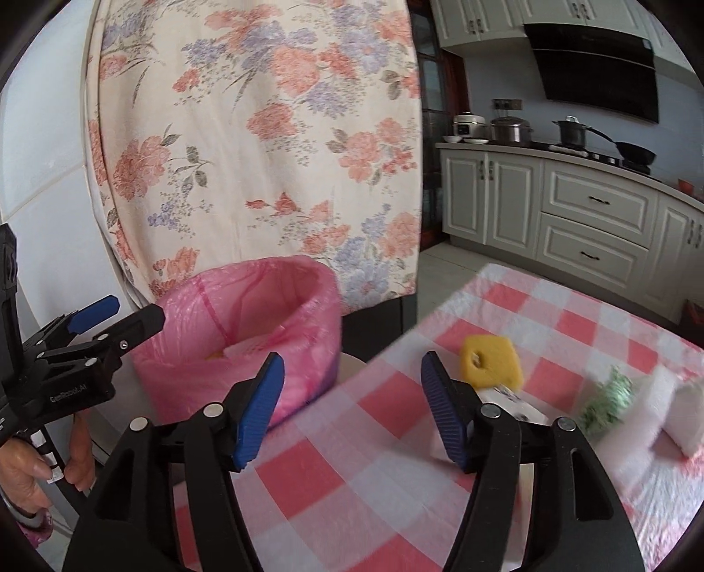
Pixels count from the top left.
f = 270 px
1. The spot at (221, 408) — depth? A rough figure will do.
That's 0.07 m.
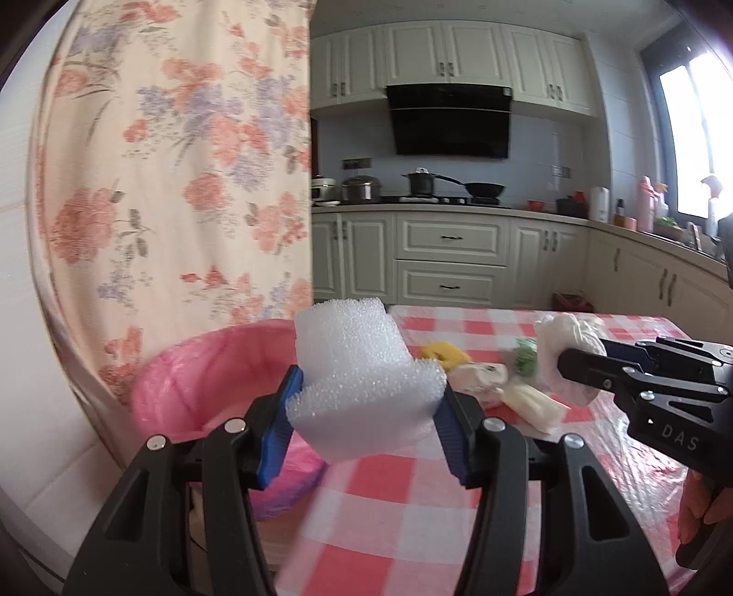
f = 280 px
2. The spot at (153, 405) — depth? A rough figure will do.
That's 0.24 m.
